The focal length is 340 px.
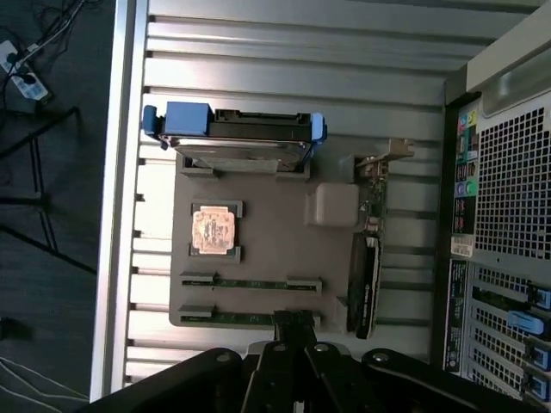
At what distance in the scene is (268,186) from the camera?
1.195 feet

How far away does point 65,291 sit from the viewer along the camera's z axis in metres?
1.188

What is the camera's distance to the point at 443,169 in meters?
0.355

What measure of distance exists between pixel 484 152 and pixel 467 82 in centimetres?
6.9

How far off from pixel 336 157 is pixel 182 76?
19.2 cm

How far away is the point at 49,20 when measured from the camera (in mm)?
1195

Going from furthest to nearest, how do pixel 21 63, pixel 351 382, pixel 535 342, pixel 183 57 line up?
pixel 21 63
pixel 183 57
pixel 535 342
pixel 351 382

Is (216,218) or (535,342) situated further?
(216,218)

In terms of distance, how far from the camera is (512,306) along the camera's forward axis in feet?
0.943

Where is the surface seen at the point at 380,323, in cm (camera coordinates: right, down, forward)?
(11.6, 12.4, 37.1)

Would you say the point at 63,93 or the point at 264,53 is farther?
the point at 63,93

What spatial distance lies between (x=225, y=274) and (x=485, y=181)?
26.7 cm

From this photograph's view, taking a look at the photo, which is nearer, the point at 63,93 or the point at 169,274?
the point at 169,274

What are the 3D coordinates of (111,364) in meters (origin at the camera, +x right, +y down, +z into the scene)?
(-0.180, 0.170, 0.371)

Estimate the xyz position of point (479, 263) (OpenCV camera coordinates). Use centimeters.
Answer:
(18.9, 4.9, 30.9)

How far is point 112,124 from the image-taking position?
37.0cm

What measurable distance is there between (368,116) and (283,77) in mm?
103

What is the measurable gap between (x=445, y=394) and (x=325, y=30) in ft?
1.258

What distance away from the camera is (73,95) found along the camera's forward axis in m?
1.188

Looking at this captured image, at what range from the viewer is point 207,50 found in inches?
14.70

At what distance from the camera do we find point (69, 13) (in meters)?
1.193

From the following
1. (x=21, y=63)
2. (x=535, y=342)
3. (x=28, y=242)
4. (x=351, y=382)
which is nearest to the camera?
(x=351, y=382)

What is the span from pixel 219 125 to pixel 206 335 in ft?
0.811
